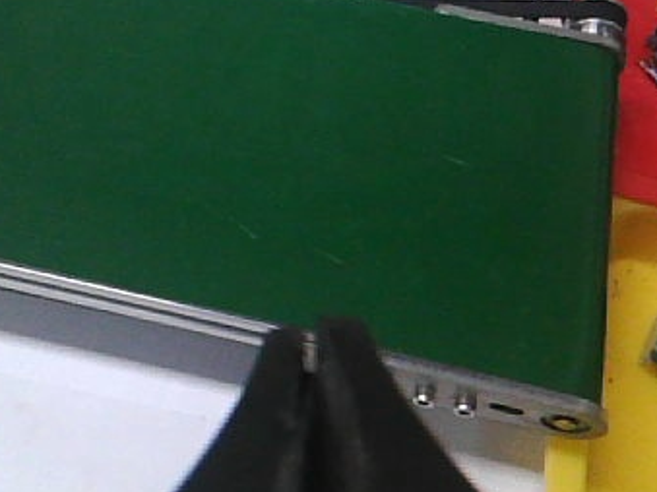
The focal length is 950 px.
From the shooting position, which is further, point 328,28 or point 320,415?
point 328,28

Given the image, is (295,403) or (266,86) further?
(266,86)

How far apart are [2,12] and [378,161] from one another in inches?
6.35

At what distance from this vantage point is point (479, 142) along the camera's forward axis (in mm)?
362

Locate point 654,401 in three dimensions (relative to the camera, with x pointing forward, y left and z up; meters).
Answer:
(0.394, -0.129, -0.061)

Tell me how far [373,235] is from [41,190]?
119 millimetres

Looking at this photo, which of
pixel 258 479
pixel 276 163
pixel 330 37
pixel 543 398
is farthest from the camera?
pixel 330 37

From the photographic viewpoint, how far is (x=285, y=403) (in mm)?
94

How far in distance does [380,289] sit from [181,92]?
109mm

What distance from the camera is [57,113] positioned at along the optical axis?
35.3 centimetres

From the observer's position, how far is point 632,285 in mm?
415

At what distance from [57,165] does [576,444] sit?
0.212m

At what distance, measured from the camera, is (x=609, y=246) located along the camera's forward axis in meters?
0.349

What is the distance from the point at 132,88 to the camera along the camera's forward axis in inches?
14.19

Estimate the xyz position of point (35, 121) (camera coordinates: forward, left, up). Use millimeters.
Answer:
(351, 109, 46)

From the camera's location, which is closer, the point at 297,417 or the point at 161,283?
the point at 297,417

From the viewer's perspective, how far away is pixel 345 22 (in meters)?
0.381

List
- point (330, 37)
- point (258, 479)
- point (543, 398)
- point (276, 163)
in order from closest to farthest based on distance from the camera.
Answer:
1. point (258, 479)
2. point (543, 398)
3. point (276, 163)
4. point (330, 37)

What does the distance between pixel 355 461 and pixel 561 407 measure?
251 mm

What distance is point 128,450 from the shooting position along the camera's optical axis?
373 millimetres

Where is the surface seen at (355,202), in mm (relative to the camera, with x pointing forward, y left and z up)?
(347, -10, 16)

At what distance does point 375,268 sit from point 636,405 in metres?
0.132

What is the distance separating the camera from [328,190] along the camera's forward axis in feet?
1.143
